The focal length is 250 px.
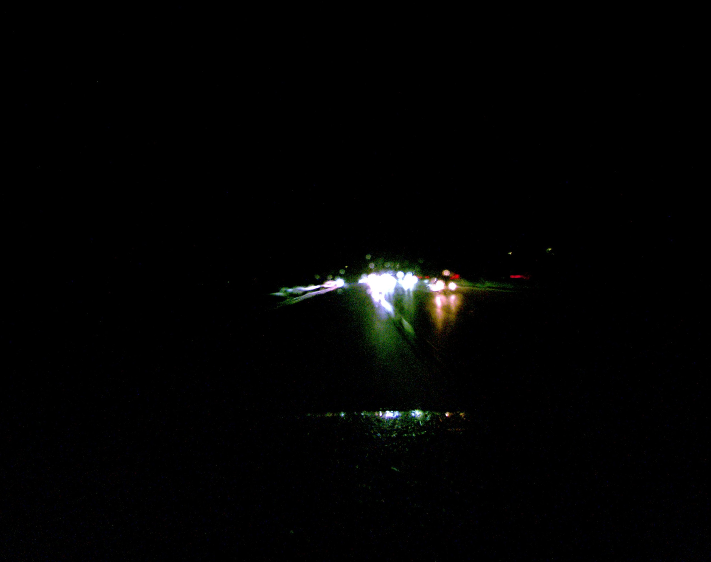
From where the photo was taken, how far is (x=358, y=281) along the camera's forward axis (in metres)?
78.9

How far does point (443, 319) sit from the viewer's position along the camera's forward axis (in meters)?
9.59

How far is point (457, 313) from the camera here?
10867 mm

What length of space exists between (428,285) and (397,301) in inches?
383

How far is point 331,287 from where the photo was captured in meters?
29.2

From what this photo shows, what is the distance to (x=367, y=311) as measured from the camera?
40.4 feet

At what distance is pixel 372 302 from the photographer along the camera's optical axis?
16.4 metres

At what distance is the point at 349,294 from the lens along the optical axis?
26.6m

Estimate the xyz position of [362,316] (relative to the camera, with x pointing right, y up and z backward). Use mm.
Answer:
(249, -1428, -10933)

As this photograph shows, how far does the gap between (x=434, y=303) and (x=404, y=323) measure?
6.78 metres

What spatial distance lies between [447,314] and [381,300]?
7473mm

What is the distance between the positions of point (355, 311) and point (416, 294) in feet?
42.0

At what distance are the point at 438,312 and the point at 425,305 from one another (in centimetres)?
311

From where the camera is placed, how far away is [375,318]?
1032 centimetres

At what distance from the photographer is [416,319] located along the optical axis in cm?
963

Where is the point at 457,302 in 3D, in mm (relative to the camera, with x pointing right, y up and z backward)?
(6299, -1154, -15563)

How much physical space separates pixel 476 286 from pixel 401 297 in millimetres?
15396

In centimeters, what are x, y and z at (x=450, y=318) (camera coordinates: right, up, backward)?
(374, -137, -1000)
